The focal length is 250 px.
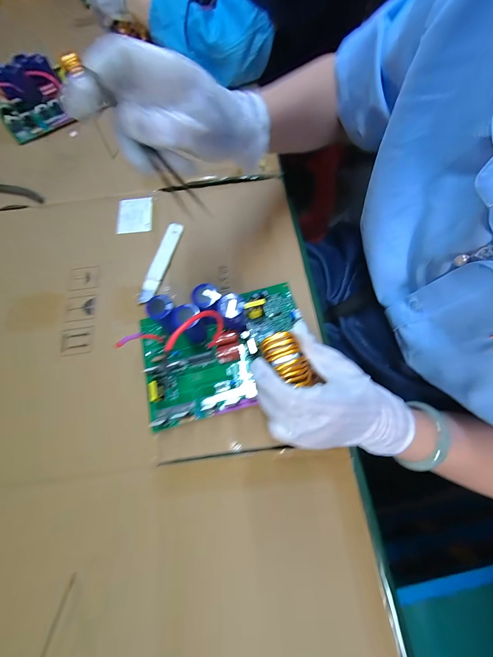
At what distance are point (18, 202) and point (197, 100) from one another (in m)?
0.39

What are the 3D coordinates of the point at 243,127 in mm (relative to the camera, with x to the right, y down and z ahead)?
(-2, -176, 217)

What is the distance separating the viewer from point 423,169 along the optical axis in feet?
0.74

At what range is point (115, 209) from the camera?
1.307ft

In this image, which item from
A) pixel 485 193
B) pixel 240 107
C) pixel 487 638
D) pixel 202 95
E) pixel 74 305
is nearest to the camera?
pixel 485 193

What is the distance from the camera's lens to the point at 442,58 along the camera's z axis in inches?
6.97

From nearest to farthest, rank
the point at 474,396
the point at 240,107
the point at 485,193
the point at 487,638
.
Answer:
the point at 485,193
the point at 240,107
the point at 474,396
the point at 487,638

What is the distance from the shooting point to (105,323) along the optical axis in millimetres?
320

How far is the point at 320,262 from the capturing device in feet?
1.43

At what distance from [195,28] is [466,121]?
0.50 meters

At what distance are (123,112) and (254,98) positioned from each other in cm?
13.2

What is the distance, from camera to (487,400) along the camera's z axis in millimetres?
230

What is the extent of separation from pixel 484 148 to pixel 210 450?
358mm

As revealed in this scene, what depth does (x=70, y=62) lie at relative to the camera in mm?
422

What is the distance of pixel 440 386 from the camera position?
0.28m

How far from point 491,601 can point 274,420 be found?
0.74 metres

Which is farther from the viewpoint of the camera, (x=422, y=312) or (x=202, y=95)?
(x=422, y=312)

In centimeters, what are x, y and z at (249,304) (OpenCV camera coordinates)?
(0.4, -2.7, 28.3)

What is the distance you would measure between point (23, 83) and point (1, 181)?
0.21 meters

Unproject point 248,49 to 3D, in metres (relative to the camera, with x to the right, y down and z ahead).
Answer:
(0.004, -0.500, 0.444)

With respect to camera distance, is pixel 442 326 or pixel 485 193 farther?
pixel 442 326

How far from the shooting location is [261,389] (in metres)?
0.22
